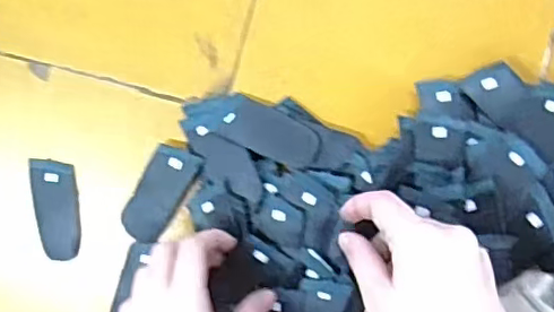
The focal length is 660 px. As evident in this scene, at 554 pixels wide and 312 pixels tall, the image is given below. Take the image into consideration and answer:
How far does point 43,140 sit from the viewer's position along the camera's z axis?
1.547ft

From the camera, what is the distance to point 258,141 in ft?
1.476

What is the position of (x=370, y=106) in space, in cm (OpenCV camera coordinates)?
(6.3, -3.4, 45.0)

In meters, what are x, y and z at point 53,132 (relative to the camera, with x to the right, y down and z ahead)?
(-0.160, -0.017, 0.472)

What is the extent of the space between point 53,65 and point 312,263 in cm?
22.9

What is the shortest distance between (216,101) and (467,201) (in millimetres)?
179

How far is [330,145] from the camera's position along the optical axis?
449mm

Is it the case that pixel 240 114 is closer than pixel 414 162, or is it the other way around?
pixel 414 162

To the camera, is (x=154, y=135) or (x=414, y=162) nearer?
(x=414, y=162)

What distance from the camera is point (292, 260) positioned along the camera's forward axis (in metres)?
0.448

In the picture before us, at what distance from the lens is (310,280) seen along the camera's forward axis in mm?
449

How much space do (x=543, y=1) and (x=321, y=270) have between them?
0.232m

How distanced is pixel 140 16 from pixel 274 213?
0.545ft

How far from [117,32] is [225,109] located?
9.6 cm

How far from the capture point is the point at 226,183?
1.466ft

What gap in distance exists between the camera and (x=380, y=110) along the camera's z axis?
1.475 ft

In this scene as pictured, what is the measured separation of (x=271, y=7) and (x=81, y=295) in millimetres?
247

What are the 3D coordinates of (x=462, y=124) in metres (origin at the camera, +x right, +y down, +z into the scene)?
(0.115, -0.019, 0.411)

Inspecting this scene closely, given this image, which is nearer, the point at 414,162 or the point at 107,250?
the point at 414,162

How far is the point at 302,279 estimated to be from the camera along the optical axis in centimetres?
44.9

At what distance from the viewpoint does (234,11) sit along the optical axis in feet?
1.493
